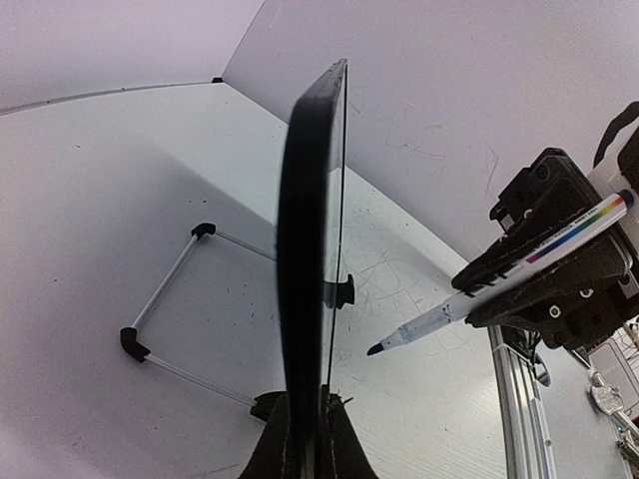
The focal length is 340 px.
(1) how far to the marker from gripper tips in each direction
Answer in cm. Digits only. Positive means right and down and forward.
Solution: (7, -2, 3)
